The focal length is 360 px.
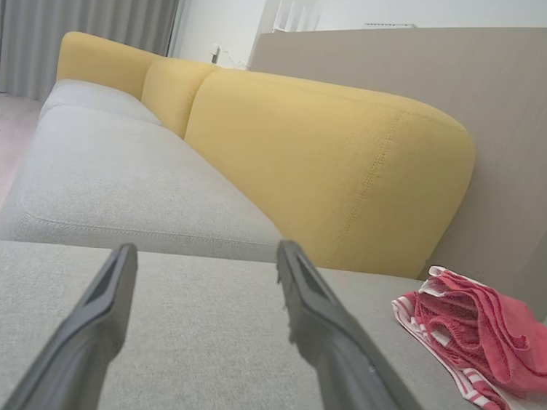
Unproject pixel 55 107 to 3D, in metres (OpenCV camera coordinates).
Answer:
(-0.849, -0.391, 1.284)

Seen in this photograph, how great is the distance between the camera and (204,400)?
9.82 inches

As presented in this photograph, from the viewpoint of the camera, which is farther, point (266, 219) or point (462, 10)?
point (462, 10)

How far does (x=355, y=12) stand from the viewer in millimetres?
1700

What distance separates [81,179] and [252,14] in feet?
5.269

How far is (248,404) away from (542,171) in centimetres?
77.9

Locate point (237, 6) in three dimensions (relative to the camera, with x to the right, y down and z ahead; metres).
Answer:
(-0.210, -1.145, 2.093)

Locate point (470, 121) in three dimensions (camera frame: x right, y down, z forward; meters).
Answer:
(0.447, -0.192, 0.916)

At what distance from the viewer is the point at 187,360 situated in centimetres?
27.8

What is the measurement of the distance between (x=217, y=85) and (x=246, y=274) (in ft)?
3.635

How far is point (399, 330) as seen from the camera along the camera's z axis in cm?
46.0

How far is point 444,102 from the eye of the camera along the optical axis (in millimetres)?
976

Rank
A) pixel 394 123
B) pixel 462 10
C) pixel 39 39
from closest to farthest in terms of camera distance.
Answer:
1. pixel 394 123
2. pixel 462 10
3. pixel 39 39

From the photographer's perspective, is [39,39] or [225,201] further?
[39,39]

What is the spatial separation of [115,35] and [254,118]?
273.9 centimetres

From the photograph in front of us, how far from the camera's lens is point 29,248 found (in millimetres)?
356

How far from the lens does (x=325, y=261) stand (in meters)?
0.781

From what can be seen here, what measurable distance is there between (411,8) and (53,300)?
160.5 centimetres

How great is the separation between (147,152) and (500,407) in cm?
89.4

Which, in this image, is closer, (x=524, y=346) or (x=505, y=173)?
(x=524, y=346)

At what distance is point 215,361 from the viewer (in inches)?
11.39

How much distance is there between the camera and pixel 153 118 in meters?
1.748

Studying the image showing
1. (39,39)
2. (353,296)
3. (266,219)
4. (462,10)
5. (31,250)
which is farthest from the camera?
(39,39)
